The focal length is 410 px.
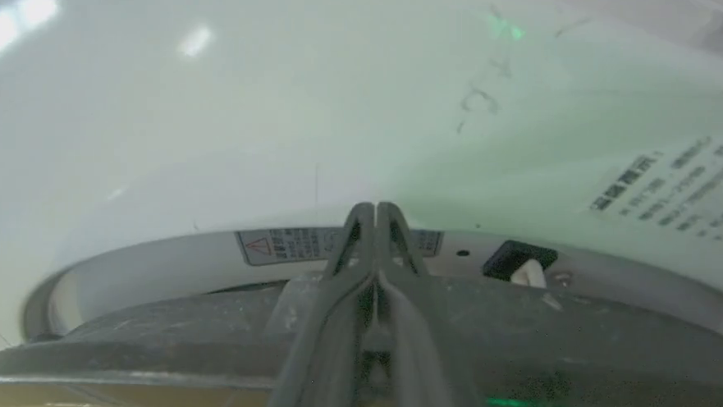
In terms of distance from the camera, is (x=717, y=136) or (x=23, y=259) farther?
(x=23, y=259)

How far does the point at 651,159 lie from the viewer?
93 millimetres

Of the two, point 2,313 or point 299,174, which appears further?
point 2,313

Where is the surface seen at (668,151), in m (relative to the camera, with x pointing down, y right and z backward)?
(-0.012, 0.072, -0.092)

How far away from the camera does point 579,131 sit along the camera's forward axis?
8.9cm

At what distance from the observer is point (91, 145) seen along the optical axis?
0.338 ft

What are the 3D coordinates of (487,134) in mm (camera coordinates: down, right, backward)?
(-16, 29, -91)

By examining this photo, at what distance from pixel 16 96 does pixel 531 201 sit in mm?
130

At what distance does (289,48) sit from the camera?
0.079 m

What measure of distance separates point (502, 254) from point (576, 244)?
37 millimetres

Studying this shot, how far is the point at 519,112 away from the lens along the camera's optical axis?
8.6 cm

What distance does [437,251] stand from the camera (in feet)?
0.523

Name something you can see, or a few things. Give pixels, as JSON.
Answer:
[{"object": "washing machine door", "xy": [132, 381]}]

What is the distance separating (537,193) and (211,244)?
0.121 metres

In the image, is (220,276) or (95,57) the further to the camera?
(220,276)

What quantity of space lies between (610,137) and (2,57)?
0.136 m

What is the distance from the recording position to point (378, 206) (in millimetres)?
108

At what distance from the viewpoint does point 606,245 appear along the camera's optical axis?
12.0cm
